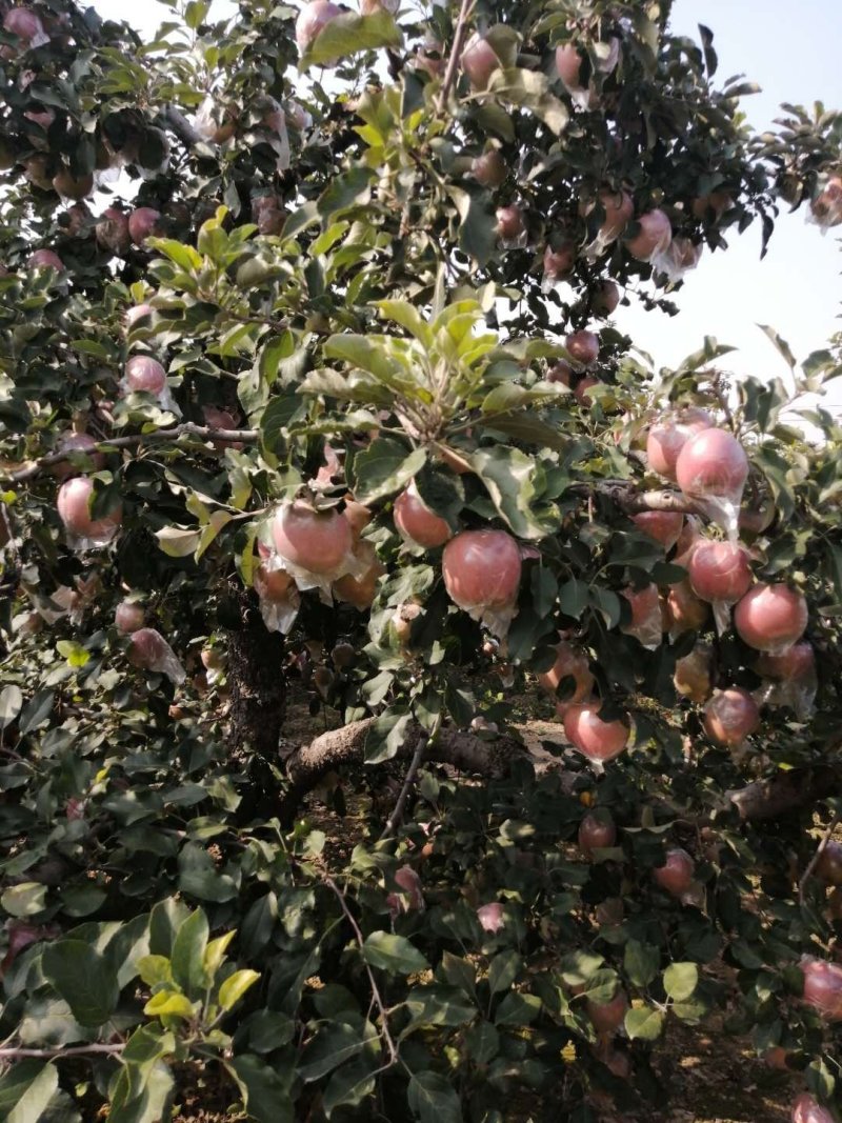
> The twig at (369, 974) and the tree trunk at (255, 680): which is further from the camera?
the tree trunk
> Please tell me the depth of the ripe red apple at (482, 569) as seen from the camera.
32.7 inches
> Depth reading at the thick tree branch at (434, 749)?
64.8 inches
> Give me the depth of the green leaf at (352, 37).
40.0 inches
